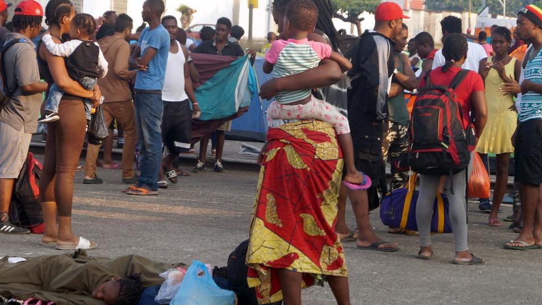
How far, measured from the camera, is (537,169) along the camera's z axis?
6958 mm

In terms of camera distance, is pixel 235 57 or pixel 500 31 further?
pixel 235 57

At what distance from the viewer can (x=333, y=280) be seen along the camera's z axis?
4548mm

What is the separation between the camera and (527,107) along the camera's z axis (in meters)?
7.08

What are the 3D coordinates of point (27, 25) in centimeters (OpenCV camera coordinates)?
(-201, -105, 706)

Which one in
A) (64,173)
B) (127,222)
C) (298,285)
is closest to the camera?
(298,285)

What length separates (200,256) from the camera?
6.45 meters

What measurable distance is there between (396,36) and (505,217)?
8.62ft

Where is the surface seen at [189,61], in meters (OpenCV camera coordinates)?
(-1.07, -1.19, 11.18)

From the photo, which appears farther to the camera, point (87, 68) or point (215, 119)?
point (215, 119)

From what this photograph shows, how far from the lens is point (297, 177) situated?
4.49m

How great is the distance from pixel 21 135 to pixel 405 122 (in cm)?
339

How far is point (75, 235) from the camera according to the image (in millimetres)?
6790

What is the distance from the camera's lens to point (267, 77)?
12424 millimetres

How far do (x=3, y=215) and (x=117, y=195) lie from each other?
2235 millimetres

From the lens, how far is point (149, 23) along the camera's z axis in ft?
29.6

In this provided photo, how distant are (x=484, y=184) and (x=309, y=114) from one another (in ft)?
11.4

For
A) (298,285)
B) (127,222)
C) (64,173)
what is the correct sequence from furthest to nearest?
(127,222), (64,173), (298,285)

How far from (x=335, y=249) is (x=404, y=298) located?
1.13m

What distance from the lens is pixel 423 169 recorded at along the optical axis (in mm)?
6348

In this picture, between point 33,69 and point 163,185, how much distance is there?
3151 millimetres

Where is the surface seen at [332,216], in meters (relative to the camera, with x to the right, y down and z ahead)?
(0.33, 0.34, 4.60)

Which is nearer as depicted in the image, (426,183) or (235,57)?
(426,183)
